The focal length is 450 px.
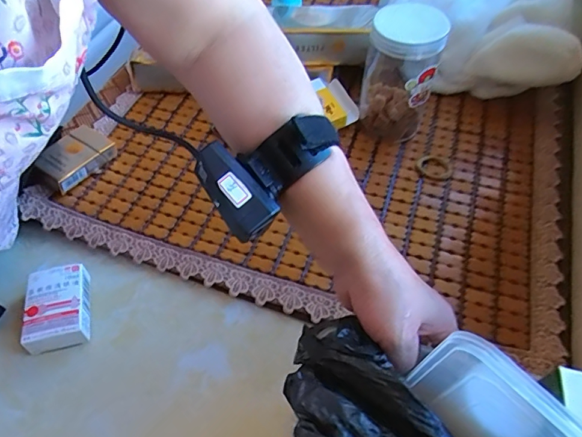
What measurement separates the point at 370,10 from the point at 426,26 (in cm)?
28.9

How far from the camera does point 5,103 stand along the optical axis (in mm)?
212

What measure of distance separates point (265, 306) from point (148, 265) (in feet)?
0.45

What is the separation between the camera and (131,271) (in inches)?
19.08

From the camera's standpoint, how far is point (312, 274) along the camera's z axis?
1.563 feet

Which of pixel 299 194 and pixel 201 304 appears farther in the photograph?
pixel 201 304

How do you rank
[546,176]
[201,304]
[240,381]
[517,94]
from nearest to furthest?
[240,381] < [201,304] < [546,176] < [517,94]

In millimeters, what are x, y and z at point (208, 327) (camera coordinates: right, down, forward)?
(-83, 110, 446)

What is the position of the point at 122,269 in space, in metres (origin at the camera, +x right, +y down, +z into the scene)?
(-0.188, 0.057, 0.486)

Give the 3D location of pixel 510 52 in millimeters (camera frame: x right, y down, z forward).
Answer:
(273, -208, 590)

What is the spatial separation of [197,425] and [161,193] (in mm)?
266

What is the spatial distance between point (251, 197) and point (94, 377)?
9.96 inches

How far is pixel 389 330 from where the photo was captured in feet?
0.98

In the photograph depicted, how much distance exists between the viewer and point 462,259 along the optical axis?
19.50 inches

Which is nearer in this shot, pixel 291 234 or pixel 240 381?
pixel 240 381

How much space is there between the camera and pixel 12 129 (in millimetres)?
236

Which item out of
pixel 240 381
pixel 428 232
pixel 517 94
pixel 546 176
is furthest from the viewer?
pixel 517 94

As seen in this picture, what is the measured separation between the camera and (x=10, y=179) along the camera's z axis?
0.843 ft

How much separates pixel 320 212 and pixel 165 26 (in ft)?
0.53

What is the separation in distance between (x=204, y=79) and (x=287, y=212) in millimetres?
113

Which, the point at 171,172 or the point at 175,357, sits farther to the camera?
the point at 171,172

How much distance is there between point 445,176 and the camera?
0.57 m

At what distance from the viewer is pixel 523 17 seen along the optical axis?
1.989ft
